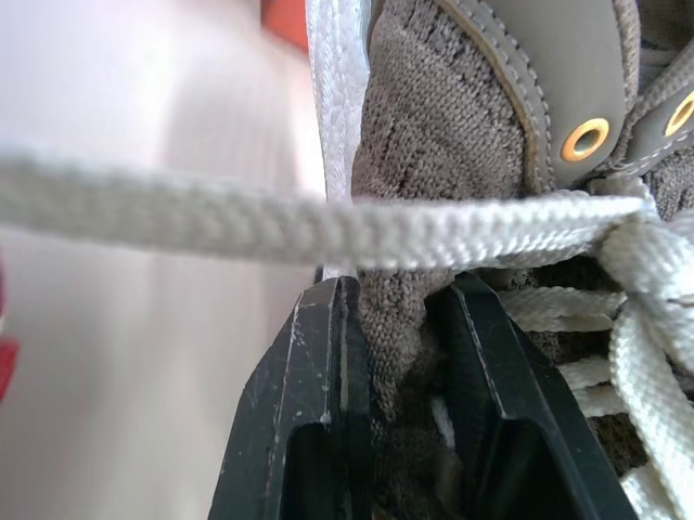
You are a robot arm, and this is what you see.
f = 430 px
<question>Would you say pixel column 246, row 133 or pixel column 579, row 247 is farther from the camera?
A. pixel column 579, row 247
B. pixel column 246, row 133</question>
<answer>B. pixel column 246, row 133</answer>
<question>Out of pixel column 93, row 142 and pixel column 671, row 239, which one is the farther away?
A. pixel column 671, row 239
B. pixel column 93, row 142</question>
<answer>B. pixel column 93, row 142</answer>
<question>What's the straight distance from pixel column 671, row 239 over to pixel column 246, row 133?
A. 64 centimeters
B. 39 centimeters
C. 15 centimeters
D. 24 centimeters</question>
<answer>D. 24 centimeters</answer>
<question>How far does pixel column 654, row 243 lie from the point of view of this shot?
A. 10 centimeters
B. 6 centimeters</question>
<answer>B. 6 centimeters</answer>
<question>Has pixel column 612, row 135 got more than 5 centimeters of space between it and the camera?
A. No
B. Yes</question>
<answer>B. Yes</answer>
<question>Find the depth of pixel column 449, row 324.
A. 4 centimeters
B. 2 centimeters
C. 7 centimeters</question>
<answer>C. 7 centimeters</answer>
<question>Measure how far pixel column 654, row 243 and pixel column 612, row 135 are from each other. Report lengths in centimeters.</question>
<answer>2 centimeters</answer>
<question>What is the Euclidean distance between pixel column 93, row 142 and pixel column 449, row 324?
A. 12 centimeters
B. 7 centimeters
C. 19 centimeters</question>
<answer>C. 19 centimeters</answer>
